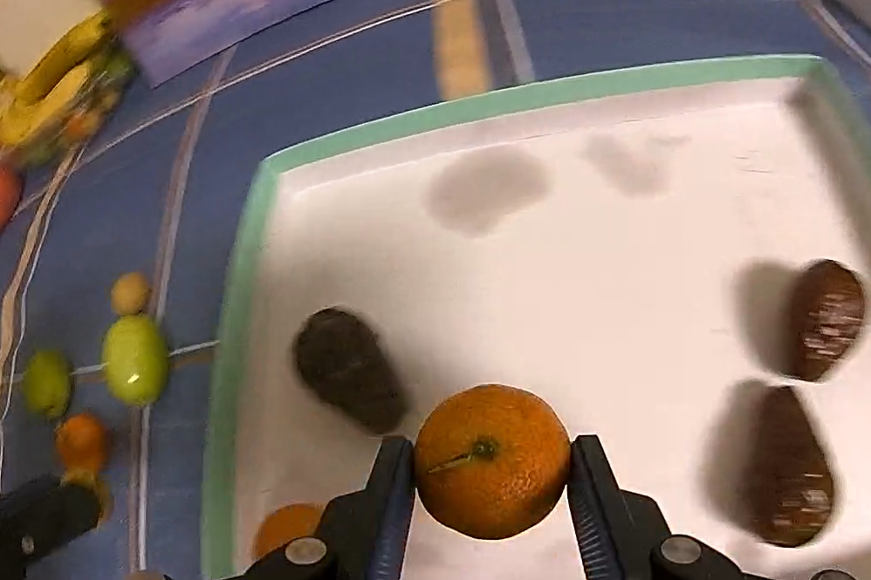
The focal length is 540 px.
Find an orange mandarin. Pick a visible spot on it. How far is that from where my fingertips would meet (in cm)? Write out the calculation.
Where the fingertips would meet: at (490, 459), depth ≈ 12.9 cm
Orange mandarin: at (492, 461), depth ≈ 10.5 cm
Ahead = object depth - fingertip depth = 10.5 - 12.9 = -2.4 cm
Right of the fingertips ≈ 0.0 cm
Down from the fingertips ≈ -0.6 cm
Straight-line distance = √(ahead² + right² + down²) = √((-2.4)² + 0.0² + (-0.6)²) = 2.5 cm
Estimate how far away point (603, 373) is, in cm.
20.0
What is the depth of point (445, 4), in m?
0.324
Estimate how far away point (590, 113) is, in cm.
24.4
